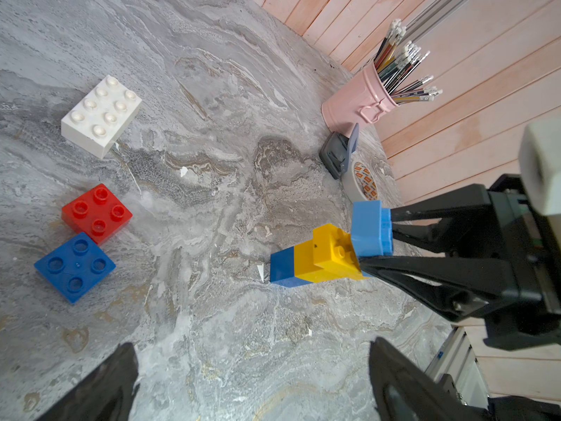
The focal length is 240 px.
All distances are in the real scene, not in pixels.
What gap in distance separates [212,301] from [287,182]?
0.193m

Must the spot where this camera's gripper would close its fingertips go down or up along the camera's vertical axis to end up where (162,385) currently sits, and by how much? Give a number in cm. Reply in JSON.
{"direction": "down", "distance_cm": 6.9}

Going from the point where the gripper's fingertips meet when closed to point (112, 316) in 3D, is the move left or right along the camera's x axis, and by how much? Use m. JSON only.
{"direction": "left", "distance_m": 0.110}

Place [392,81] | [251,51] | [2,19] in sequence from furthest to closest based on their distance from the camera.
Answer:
[392,81] → [251,51] → [2,19]

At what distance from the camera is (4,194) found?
135 millimetres

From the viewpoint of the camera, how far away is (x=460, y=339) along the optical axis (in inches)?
23.85

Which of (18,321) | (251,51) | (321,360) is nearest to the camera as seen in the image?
(18,321)

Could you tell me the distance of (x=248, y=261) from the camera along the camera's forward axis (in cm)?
25.4

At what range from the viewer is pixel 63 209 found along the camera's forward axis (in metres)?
0.142

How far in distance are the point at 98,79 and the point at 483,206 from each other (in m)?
0.327

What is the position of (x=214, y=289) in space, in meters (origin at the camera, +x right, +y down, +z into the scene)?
(-0.063, 0.070, 0.215)

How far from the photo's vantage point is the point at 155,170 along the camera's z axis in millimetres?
213

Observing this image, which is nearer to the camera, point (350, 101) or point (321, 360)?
point (321, 360)

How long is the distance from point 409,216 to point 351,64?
2.178 feet

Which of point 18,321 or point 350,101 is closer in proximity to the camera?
point 18,321

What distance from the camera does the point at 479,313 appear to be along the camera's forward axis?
17.0 centimetres

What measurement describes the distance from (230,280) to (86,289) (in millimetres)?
121

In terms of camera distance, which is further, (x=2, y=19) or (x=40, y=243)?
(x=2, y=19)

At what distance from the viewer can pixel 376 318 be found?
1.272 feet

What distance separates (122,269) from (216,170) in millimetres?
135

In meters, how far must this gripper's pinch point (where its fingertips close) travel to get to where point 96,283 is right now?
0.120

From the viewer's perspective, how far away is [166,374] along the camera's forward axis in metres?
0.167

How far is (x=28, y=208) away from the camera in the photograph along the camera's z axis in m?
0.141

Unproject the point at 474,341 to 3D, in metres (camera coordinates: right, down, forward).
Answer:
(0.472, 0.304, 0.636)

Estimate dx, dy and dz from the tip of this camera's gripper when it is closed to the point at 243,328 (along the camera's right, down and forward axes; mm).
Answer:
(-26, 54, 129)

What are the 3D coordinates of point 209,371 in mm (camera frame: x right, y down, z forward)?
(-60, 126, 189)

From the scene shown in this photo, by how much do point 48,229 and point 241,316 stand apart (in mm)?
168
